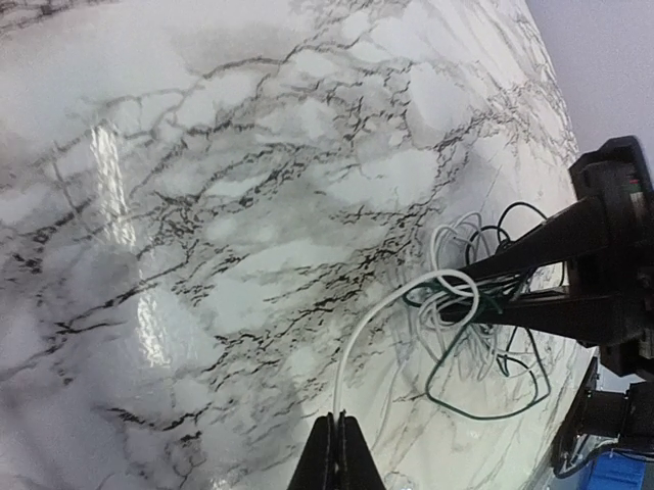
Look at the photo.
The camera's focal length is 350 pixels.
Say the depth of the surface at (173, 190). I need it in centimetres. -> Estimated at 9.4 cm.
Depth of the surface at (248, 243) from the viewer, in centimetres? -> The surface at (248, 243) sits about 10.8 cm away.
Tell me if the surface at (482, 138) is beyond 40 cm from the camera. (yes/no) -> no
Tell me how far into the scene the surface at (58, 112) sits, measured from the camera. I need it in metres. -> It's 0.073 m away.
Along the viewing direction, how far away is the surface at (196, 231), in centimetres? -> 9.8 cm, roughly.
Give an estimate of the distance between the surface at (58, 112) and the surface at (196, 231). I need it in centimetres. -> The distance is about 5.8 cm.
